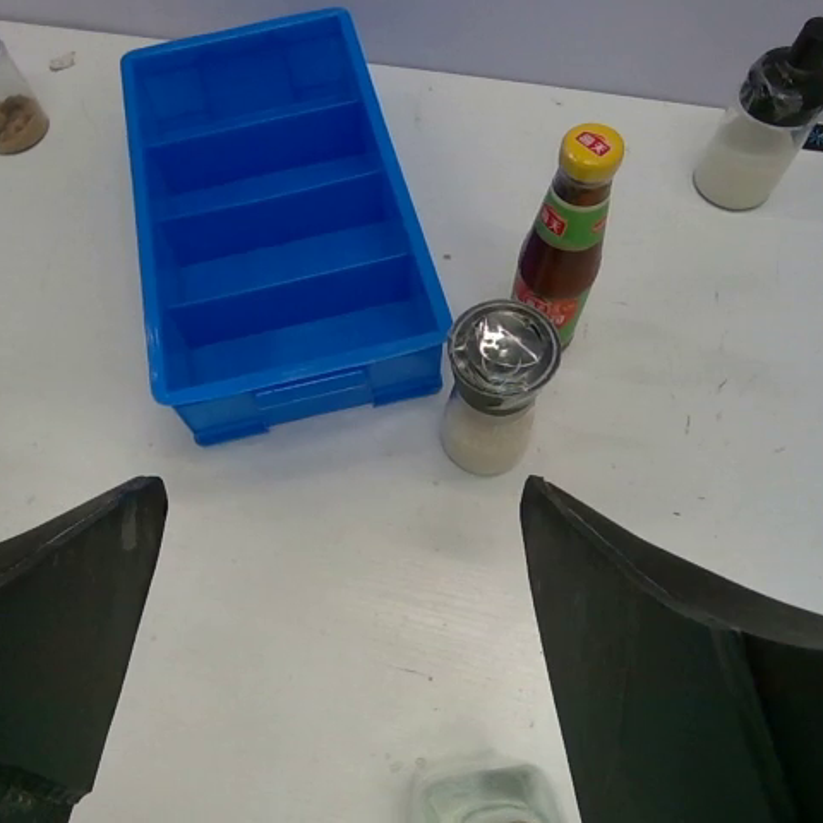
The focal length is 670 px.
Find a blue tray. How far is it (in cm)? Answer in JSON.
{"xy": [294, 300], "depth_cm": 50.7}
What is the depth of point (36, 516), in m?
0.488
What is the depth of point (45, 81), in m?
0.685
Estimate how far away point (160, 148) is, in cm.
54.9
